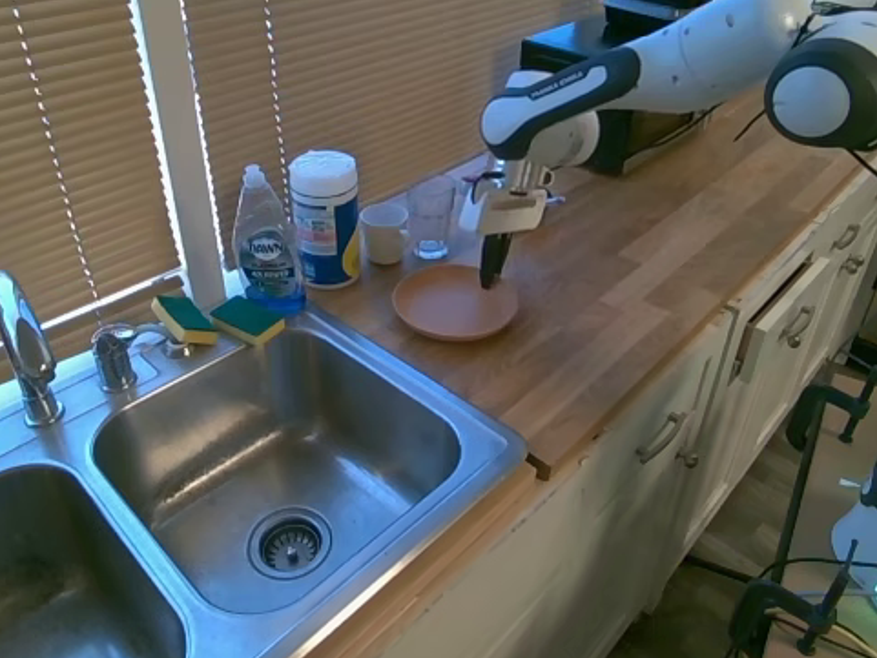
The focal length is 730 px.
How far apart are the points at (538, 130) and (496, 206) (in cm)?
19.3
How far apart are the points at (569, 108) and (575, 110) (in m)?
0.007
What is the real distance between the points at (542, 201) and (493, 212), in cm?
14.3
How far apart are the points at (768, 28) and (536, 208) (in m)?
0.512
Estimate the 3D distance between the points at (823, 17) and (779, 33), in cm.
5.1
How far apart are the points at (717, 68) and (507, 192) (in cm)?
38.9
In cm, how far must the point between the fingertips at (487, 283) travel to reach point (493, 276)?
2.3
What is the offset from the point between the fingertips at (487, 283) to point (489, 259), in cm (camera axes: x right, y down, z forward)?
-0.1, -4.0, -2.8
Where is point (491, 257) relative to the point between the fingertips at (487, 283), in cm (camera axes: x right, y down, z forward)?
0.1, -4.3, -3.1
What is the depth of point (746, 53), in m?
0.778
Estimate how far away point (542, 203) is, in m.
1.222
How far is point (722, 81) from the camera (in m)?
0.812
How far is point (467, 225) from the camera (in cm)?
110.3
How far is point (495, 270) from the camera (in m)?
1.188
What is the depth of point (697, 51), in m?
0.812
